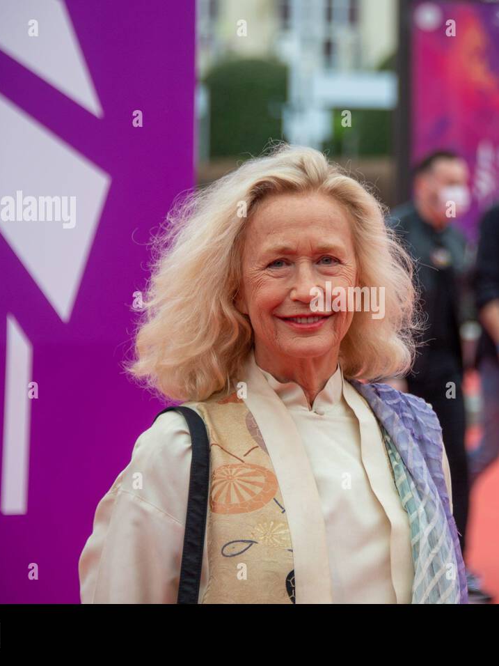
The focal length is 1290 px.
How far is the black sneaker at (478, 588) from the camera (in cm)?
555.5
